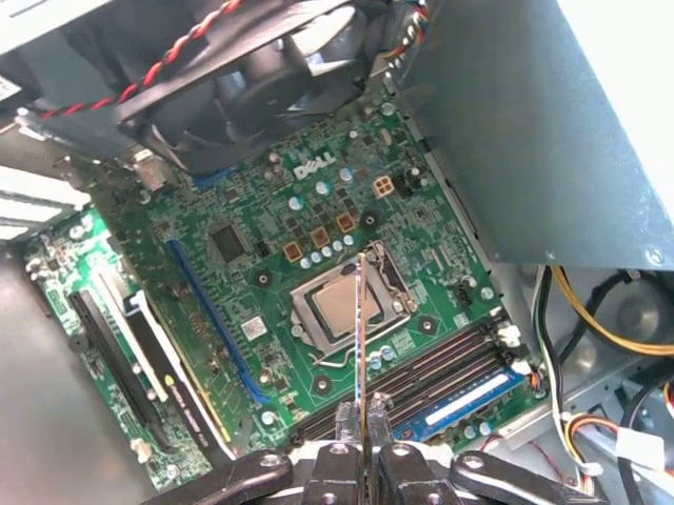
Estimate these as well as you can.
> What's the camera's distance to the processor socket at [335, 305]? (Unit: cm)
Maybe 25.4 cm.
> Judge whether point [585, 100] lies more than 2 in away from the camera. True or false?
True
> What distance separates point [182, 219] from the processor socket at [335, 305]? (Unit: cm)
Somewhere around 10.7 cm.
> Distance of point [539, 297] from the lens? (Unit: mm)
About 257 mm.
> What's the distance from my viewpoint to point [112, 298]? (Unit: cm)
Somewhere near 23.8 cm.
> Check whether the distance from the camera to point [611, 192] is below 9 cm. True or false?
False
